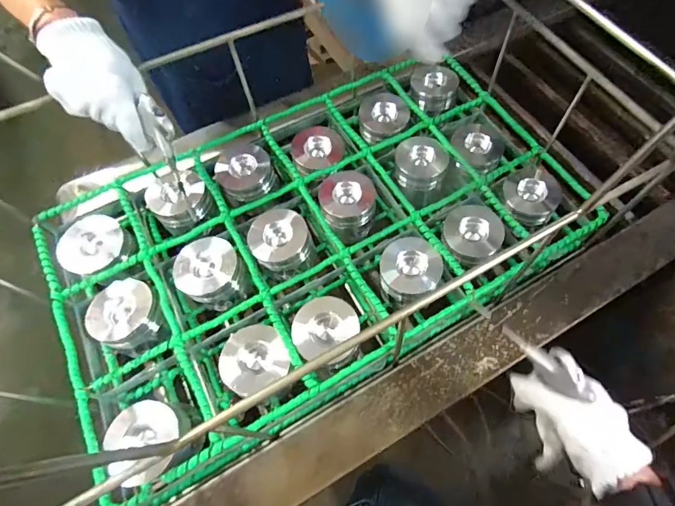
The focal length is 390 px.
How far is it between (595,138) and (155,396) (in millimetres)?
965

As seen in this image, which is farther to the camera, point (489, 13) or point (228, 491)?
point (489, 13)

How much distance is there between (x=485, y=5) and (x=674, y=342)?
32.55 inches

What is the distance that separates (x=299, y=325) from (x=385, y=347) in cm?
12.6

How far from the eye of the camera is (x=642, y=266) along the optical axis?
61.0cm

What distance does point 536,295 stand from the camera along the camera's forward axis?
60.7 centimetres

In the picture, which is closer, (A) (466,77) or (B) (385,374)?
(B) (385,374)

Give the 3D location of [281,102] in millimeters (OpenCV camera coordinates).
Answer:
(-110, -305, 814)

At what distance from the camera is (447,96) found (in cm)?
74.8

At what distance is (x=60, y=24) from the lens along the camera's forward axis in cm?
48.4

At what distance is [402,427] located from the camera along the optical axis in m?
0.55

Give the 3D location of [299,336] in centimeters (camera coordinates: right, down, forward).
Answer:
(-5.0, 11.9, 56.3)

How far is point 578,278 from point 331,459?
0.48 meters

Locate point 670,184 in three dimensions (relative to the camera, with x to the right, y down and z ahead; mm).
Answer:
(656, -134, 714)

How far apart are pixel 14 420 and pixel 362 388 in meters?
1.38

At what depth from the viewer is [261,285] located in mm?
580

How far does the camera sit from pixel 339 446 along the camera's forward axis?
54.1 cm

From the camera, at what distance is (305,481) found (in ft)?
1.72

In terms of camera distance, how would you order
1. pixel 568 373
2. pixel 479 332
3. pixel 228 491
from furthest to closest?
pixel 479 332, pixel 228 491, pixel 568 373

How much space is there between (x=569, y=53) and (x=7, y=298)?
1676mm

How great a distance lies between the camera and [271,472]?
1.767ft

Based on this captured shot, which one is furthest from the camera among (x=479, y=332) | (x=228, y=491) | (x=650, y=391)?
(x=650, y=391)
